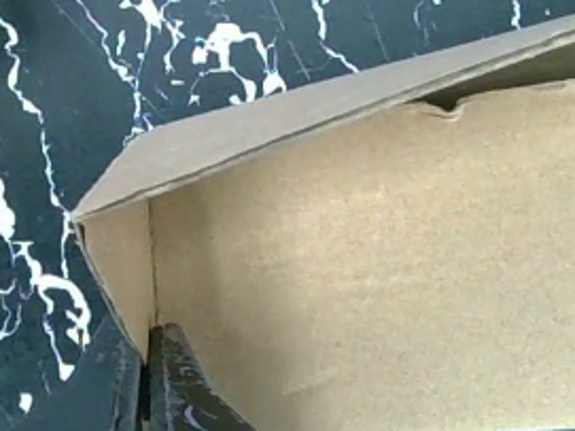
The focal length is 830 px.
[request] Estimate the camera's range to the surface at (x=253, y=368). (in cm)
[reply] 15.0cm, roughly.
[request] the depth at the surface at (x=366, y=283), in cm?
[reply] It's roughly 15.3cm from the lens.
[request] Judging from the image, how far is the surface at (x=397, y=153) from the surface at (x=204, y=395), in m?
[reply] I get 0.068m.
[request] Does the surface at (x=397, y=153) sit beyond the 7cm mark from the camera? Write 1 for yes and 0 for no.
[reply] 1
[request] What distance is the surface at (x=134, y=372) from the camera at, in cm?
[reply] Roughly 11.2cm.
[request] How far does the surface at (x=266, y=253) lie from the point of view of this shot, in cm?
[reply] About 15.4cm from the camera.
